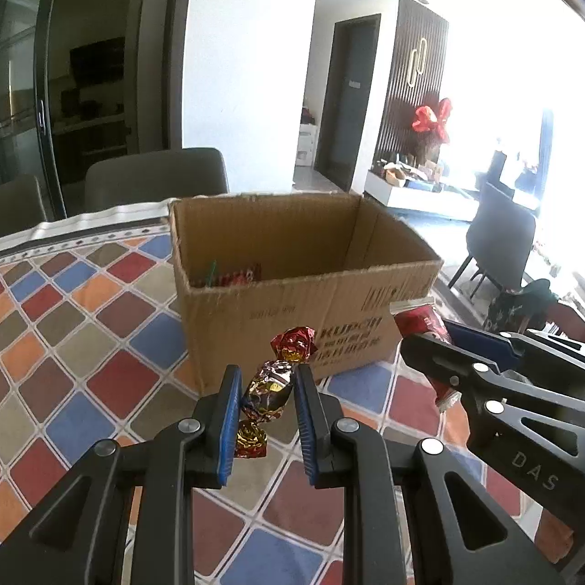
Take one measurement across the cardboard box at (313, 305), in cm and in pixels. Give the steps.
Physical size ≈ 20.0 cm
Opposite edges: (298, 194), (323, 376)
Size in the image = sqrt((323 - 298)^2 + (376 - 194)^2) = 184 px
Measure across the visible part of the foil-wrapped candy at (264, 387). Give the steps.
Physical size ≈ 1.7 cm
Opposite edges: (250, 381), (287, 399)
Size in the image = sqrt((287 - 250)^2 + (399 - 381)^2) = 41 px
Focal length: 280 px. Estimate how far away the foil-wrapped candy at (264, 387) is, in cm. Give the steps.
Depth = focal length * physical size / size in the image = 280 * 1.7 / 41 = 11.6 cm
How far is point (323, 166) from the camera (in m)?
3.31
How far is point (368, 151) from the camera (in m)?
2.31
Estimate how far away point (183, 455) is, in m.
0.07
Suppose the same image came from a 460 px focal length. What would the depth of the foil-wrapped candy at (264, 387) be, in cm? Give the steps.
Depth = focal length * physical size / size in the image = 460 * 1.7 / 41 = 19.1 cm
